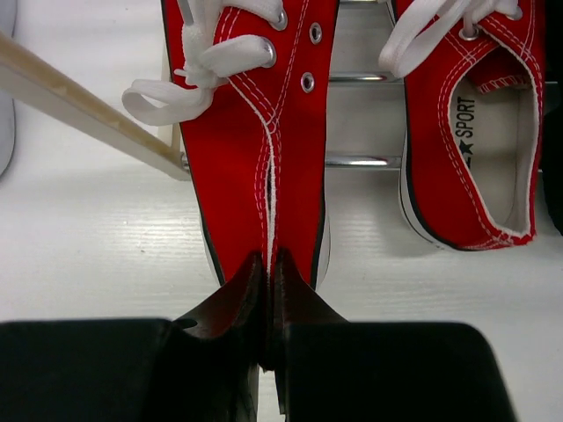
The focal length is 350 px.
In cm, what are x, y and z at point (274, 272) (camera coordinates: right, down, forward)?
(-0.3, 2.0, 11.5)

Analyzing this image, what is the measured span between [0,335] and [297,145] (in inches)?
4.97

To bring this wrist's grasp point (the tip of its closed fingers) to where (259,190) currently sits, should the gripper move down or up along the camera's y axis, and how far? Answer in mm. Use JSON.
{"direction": "up", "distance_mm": 28}

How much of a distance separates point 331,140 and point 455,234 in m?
0.113

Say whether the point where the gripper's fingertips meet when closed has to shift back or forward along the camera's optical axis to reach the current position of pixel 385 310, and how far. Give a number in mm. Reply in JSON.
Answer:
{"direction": "forward", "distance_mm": 85}

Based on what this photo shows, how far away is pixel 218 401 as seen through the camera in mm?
56

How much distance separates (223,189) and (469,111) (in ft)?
0.482

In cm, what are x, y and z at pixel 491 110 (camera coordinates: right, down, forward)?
(11.7, -5.8, 19.3)

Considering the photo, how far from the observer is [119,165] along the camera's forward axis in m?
0.261

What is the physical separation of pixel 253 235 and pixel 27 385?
11.2 cm

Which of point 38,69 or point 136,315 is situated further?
point 136,315

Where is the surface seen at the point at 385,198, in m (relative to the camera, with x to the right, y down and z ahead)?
(0.071, -0.011, 0.242)

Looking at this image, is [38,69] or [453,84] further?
[453,84]

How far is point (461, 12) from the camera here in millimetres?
135

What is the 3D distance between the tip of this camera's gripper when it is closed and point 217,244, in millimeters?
25

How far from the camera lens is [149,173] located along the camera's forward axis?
0.258 m

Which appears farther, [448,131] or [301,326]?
[448,131]

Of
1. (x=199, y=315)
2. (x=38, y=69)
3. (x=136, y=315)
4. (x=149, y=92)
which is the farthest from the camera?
(x=136, y=315)

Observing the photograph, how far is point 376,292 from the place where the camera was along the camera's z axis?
0.773 feet

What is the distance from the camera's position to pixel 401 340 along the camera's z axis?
0.107 feet

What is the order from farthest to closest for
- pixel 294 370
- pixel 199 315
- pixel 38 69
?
pixel 38 69
pixel 199 315
pixel 294 370

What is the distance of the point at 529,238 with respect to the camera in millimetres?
131

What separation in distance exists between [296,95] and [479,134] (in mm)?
115

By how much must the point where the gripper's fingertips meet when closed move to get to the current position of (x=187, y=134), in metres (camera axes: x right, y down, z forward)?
(-0.037, -0.054, 0.006)

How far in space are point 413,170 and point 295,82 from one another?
0.263 ft

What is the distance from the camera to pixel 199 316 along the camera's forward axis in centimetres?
8.0

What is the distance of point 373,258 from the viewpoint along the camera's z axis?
238mm
